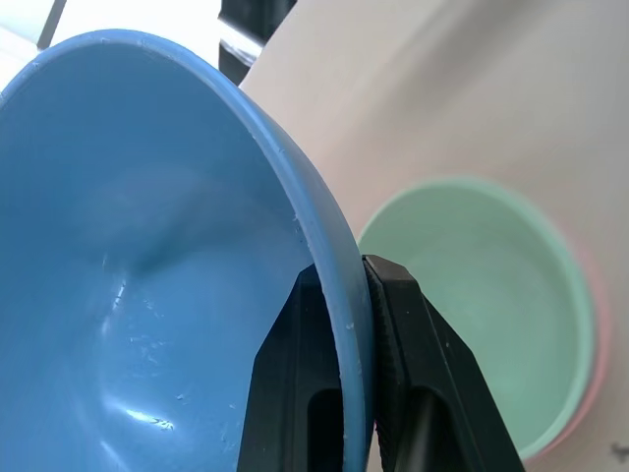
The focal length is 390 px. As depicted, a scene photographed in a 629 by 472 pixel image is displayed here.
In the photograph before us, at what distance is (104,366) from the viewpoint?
0.151m

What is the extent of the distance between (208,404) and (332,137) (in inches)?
12.76

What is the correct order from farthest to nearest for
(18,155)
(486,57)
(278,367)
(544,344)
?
(486,57), (544,344), (18,155), (278,367)

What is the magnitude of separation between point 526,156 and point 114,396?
0.855ft

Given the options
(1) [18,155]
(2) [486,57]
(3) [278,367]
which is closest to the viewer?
(3) [278,367]

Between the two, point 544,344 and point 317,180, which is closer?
point 317,180

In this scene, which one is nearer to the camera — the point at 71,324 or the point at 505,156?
the point at 71,324

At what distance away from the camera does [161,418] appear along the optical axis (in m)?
0.141

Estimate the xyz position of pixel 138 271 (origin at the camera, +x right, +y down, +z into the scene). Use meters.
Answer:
(-0.068, 0.013, 0.151)

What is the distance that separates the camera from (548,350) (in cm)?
20.7

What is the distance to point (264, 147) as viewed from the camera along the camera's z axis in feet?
0.201

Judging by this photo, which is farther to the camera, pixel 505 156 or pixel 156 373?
pixel 505 156

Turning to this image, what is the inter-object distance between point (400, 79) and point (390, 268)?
31.9 cm

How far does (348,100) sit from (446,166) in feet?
0.514

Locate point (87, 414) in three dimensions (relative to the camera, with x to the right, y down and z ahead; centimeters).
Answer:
(-8.6, 6.7, 14.7)

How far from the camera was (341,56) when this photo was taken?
43.0 cm

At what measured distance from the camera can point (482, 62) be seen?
0.293 m

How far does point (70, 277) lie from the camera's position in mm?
153

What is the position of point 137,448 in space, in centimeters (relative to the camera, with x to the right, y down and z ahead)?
(-6.4, 7.7, 14.0)

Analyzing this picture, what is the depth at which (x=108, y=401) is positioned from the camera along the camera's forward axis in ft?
0.483

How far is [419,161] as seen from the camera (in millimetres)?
313

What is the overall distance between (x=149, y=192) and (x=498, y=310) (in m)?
0.205

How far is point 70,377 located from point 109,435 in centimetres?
2.8
